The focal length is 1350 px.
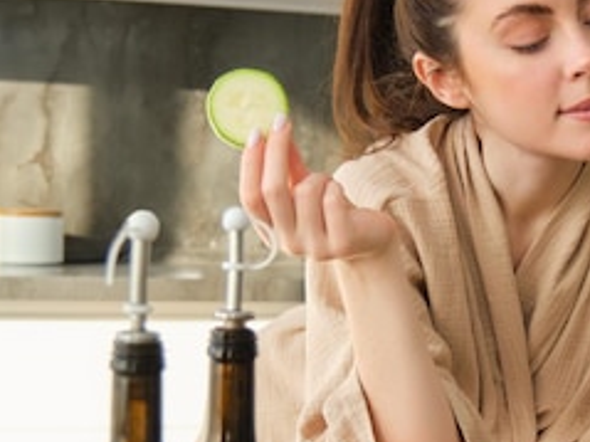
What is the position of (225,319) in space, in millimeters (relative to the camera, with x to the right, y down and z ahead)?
(-40, 58, 789)

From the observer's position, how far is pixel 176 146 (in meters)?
3.25

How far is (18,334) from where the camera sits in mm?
2542

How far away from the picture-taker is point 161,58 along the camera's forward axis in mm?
3244

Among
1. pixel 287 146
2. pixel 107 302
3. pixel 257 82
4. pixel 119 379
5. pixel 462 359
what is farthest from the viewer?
pixel 257 82

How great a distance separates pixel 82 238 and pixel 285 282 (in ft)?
2.40

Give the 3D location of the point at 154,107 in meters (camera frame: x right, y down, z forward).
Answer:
(-0.33, -0.27, 3.24)

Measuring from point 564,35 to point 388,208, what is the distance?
0.28 m

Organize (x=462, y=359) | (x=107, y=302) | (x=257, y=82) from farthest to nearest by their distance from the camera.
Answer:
(x=257, y=82) > (x=107, y=302) > (x=462, y=359)

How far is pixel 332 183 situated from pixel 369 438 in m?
0.28

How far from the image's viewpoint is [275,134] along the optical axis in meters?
1.13

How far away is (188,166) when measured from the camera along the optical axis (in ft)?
10.7

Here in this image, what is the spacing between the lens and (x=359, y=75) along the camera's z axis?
1701mm

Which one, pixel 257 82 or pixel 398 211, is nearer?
pixel 398 211

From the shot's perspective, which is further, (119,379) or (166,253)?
(166,253)

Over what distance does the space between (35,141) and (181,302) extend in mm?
757

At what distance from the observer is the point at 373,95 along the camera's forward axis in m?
1.70

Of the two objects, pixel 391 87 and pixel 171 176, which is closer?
pixel 391 87

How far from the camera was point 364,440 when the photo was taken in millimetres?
1356

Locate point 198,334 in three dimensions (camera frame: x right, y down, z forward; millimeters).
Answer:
(-183, 218, 2602)

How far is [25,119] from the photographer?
3178mm

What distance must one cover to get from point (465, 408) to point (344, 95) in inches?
18.9

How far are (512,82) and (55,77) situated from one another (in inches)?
76.4
